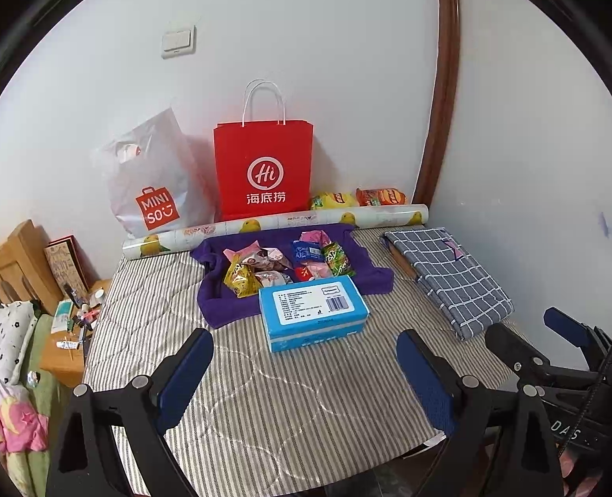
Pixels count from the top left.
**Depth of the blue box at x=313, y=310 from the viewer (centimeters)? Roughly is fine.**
Looks like 35 centimeters.

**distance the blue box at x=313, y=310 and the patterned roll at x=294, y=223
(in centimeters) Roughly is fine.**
approx 28 centimeters

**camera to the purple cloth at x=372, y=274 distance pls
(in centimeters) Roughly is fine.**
The depth is 45 centimeters.

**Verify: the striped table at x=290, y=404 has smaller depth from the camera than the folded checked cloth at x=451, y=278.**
yes

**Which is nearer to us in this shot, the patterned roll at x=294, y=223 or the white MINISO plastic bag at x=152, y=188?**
The white MINISO plastic bag, I think.

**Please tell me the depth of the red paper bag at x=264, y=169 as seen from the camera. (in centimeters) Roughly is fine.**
Around 54 centimeters.

